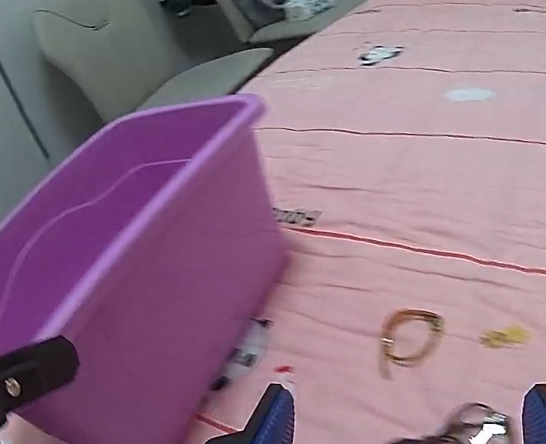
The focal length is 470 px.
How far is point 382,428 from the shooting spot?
1.058 ft

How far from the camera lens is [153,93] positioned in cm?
147.0

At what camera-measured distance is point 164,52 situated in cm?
151.3

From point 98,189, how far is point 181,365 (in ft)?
0.883

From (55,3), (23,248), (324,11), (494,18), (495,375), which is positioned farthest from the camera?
(324,11)

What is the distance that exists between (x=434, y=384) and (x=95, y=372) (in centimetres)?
25.3

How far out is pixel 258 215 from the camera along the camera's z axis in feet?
1.499

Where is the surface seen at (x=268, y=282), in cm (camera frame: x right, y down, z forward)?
(-0.5, 6.1, 48.6)

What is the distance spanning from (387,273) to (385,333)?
0.075 meters

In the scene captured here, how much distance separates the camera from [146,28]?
4.791 ft

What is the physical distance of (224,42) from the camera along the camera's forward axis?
6.334ft

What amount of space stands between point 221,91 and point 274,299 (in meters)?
0.860

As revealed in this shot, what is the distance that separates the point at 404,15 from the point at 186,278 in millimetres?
1079

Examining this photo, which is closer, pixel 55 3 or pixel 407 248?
pixel 407 248

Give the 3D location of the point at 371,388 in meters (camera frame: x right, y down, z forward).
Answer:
(0.076, 0.132, 0.355)

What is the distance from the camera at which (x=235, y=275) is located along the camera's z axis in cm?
43.4

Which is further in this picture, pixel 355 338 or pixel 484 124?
pixel 484 124

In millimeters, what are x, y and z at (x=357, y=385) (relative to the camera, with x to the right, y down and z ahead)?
(66, 132, 362)

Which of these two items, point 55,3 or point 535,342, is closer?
point 535,342

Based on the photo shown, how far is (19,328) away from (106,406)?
0.218m

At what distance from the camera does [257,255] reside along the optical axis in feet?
1.519

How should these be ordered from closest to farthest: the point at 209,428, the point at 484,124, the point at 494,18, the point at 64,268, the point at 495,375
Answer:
the point at 495,375, the point at 209,428, the point at 64,268, the point at 484,124, the point at 494,18

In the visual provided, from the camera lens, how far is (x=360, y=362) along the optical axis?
38.0cm
